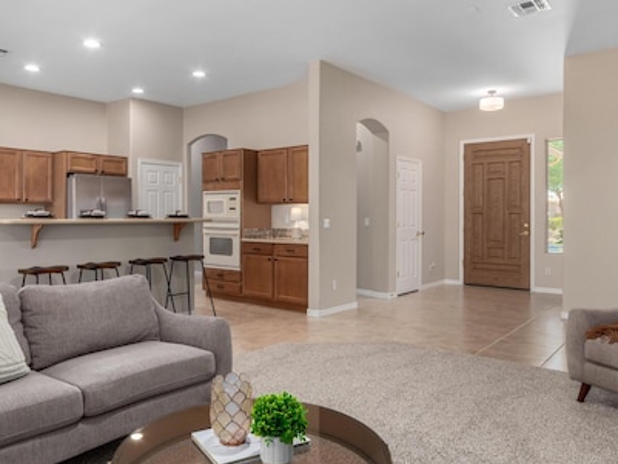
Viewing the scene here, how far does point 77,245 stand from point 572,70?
5.56m

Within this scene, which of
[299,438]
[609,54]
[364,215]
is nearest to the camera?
[299,438]

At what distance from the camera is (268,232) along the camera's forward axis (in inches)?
298

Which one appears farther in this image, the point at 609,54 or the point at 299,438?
the point at 609,54

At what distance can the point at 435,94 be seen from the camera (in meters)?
7.97

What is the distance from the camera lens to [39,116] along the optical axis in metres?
7.23

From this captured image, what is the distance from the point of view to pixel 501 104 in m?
7.53

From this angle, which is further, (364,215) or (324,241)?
(364,215)

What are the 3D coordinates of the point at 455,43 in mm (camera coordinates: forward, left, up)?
(5568, -1531, 1990)

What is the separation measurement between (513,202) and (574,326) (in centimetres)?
539

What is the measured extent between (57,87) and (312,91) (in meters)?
3.71

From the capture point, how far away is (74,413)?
7.34 feet

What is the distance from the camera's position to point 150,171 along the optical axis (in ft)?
26.6

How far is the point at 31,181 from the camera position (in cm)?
703

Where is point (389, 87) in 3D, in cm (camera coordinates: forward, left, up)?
(751, -113, 208)

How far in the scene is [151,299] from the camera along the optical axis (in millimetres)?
3224

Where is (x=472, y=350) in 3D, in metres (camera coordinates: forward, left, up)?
(4.90, -1.47, -1.07)

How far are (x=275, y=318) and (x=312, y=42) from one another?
3.16 m

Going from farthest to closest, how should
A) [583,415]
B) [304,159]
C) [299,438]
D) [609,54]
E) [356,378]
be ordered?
1. [304,159]
2. [609,54]
3. [356,378]
4. [583,415]
5. [299,438]

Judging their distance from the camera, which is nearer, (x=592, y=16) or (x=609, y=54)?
(x=592, y=16)

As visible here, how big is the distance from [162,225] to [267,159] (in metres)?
2.15

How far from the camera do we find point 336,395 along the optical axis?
3.59 metres

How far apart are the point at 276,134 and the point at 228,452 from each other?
610 centimetres
